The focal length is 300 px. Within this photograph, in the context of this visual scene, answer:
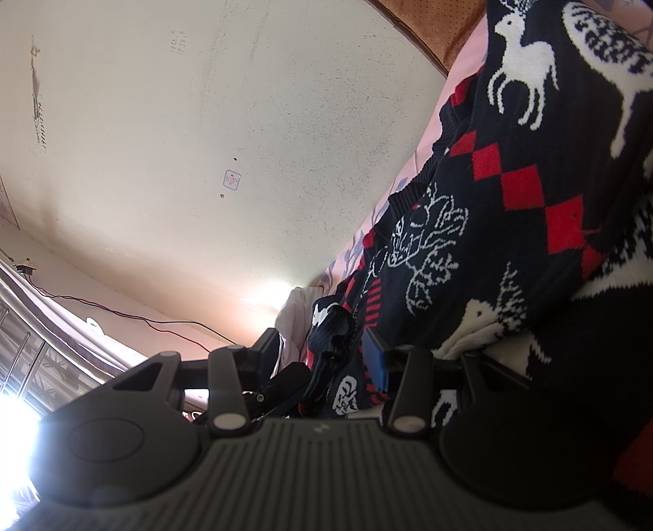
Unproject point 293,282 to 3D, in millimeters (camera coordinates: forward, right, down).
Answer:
(573, -54, 31)

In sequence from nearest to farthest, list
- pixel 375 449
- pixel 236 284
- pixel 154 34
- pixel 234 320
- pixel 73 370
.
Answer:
pixel 375 449, pixel 154 34, pixel 236 284, pixel 234 320, pixel 73 370

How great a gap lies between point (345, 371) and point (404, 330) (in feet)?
0.228

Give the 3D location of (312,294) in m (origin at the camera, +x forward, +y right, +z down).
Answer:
(0.518, -0.017, 0.048)

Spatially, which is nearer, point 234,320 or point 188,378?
point 188,378

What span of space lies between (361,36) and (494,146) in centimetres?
22.7

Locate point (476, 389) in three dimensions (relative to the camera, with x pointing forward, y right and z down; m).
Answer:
(0.068, 0.041, 0.032)

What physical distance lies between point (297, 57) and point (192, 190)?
278mm

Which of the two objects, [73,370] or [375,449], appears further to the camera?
[73,370]

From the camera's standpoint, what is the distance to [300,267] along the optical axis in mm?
538

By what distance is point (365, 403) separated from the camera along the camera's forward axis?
0.166 meters

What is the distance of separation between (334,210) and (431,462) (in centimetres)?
39.9

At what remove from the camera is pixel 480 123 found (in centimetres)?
12.7

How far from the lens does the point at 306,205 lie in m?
0.435

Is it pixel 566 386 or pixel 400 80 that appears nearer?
pixel 566 386

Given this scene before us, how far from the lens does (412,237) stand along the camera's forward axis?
0.181 meters

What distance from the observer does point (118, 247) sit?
0.623 meters

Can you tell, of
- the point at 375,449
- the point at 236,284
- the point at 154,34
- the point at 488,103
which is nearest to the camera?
the point at 375,449

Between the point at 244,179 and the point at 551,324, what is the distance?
16.42 inches

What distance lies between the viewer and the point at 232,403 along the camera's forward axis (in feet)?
0.215

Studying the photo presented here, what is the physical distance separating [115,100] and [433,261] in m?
0.499

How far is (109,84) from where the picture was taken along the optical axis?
322 mm

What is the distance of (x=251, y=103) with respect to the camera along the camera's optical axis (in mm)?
330
